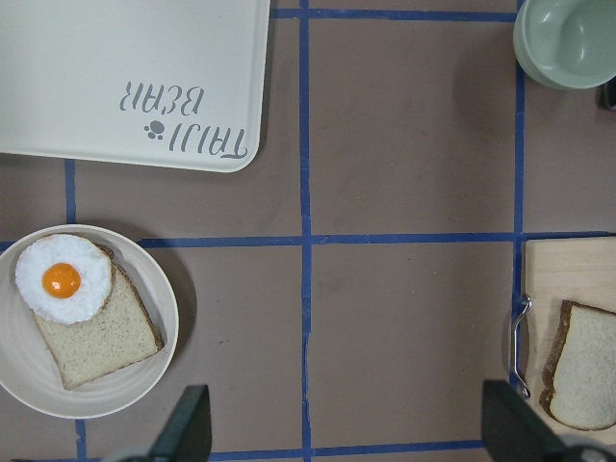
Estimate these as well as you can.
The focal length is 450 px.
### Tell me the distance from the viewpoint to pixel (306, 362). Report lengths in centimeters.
Looks like 48.9 cm.

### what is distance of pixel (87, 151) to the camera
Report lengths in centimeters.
I'd estimate 45.7 cm.

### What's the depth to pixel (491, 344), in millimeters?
502 mm or so.

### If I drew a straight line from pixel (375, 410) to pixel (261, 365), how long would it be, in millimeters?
They're about 138 mm apart.

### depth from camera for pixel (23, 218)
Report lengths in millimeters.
Maybe 460 mm.

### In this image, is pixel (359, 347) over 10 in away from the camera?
Yes.

